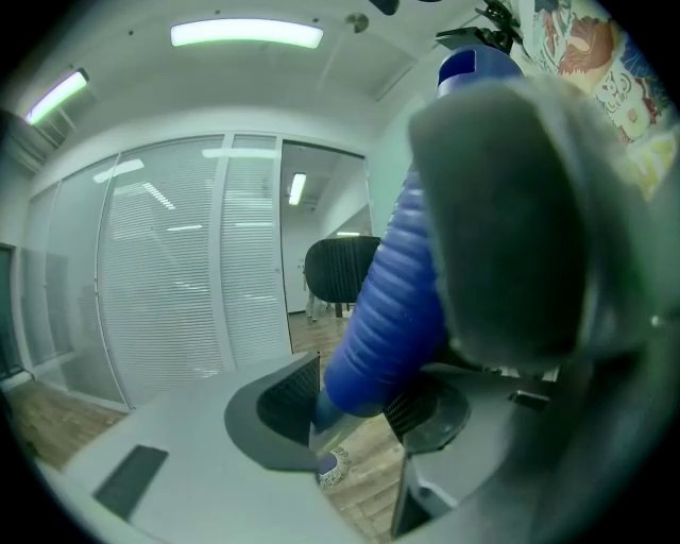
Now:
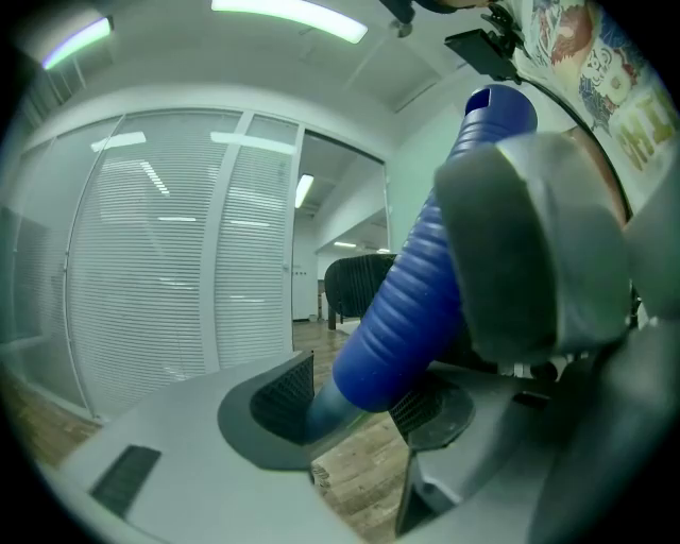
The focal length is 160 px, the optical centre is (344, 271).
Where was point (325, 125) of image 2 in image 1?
[302, 132]
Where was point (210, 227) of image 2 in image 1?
[214, 244]
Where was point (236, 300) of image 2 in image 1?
[243, 298]
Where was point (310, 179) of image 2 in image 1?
[303, 176]
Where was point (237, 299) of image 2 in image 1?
[242, 298]
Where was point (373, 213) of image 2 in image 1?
[365, 203]
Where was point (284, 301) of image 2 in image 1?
[280, 296]
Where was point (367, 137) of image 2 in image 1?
[345, 135]
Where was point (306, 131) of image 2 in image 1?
[284, 141]
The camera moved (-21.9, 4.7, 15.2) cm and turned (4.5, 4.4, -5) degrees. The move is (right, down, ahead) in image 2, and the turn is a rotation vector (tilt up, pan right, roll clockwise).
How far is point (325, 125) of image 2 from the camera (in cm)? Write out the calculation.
In image 1: (302, 132)
Lens distortion: too large to triangulate
Depth: about 116.5 cm
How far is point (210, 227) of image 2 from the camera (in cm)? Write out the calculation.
In image 1: (214, 244)
Lens distortion: too large to triangulate
Depth: about 75.4 cm
